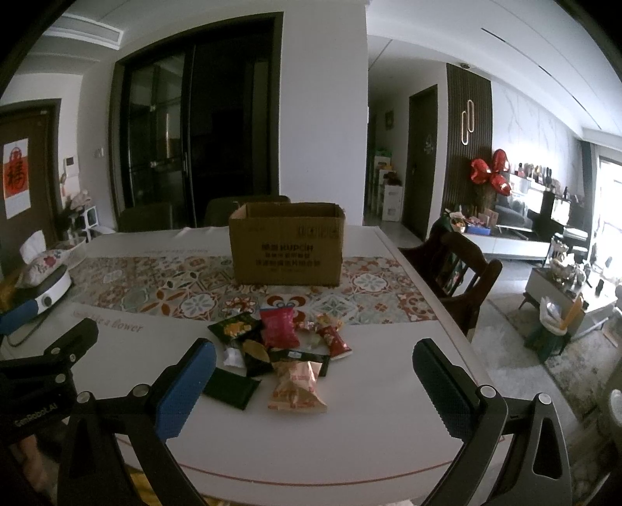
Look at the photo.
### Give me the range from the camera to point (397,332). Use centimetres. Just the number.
38.0

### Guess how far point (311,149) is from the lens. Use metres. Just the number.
1.457

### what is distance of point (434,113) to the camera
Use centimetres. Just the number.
222.5

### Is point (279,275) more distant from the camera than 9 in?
Yes

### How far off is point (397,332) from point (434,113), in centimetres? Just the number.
303.6

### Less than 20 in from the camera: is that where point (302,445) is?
Yes

